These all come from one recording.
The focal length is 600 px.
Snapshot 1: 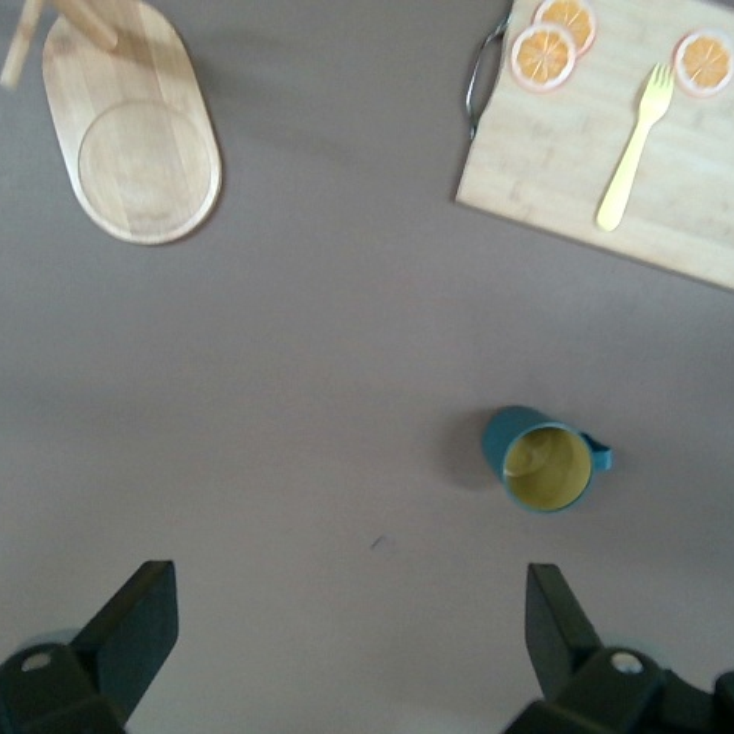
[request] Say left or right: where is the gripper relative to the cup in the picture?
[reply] Left
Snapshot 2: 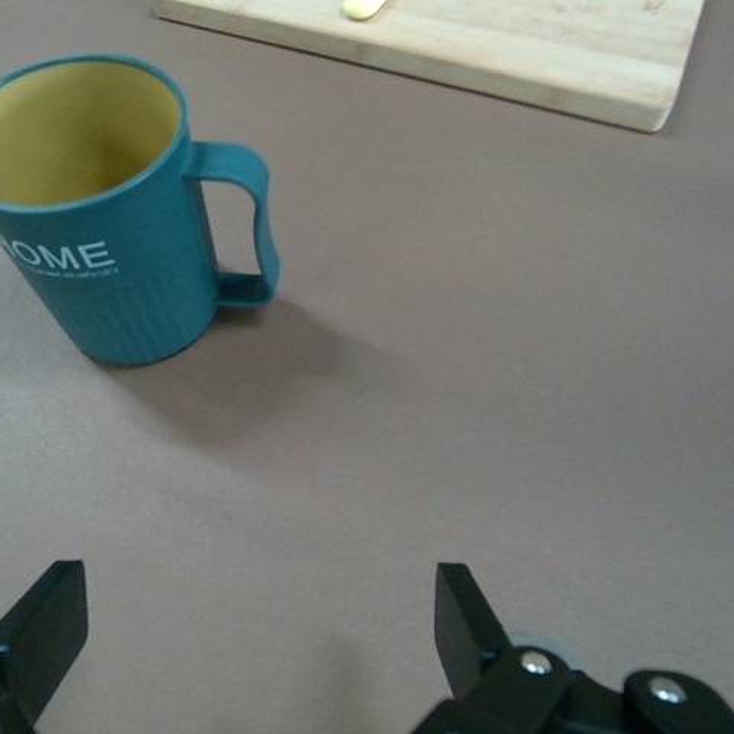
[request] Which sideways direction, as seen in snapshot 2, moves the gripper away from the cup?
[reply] Right
